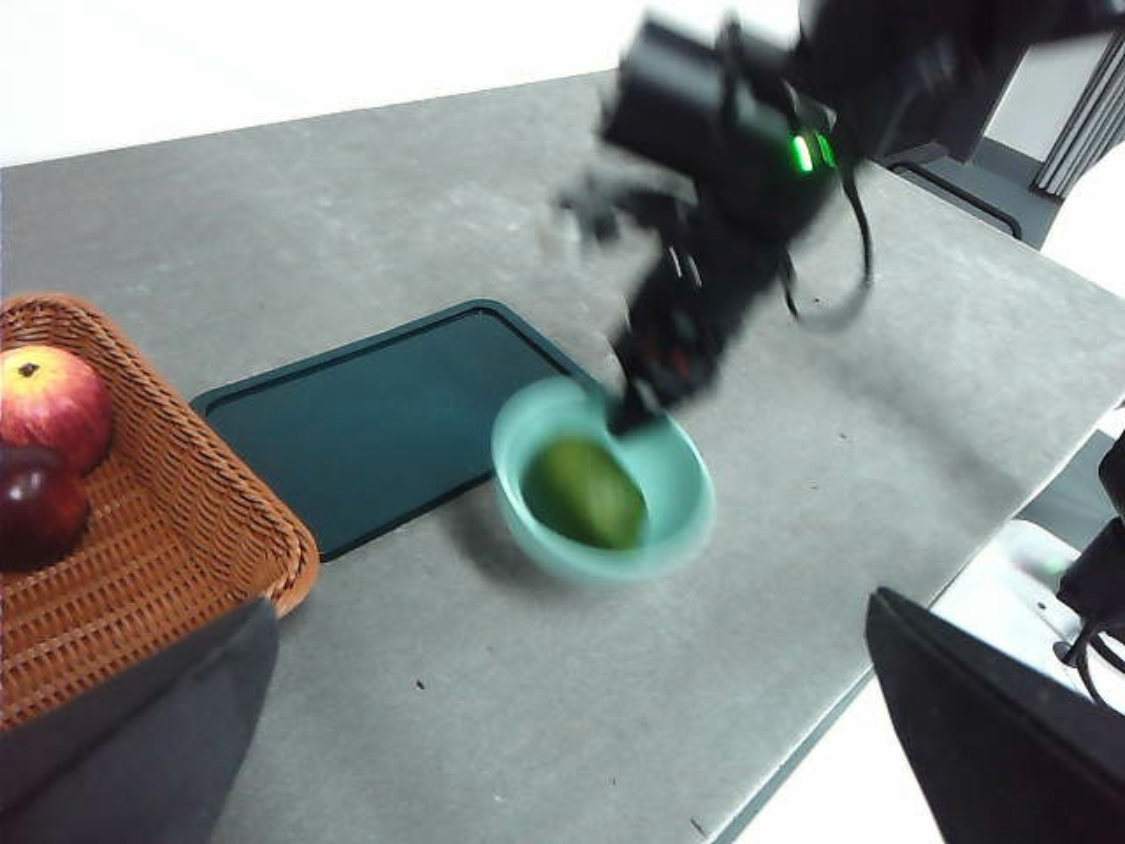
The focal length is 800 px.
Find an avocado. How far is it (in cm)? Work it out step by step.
Pixel: (586, 494)
Edges: (531, 460), (643, 527)
Size in the image = sqrt((643 - 531)**2 + (527 - 460)**2) = 131 px
Actual size ~ 7.6 cm
Depth = focal length * actual size / size in the image = 800 * 7.6 / 131 = 46.4 cm
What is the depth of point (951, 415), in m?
0.70
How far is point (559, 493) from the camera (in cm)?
46.0
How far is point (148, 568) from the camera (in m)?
0.45
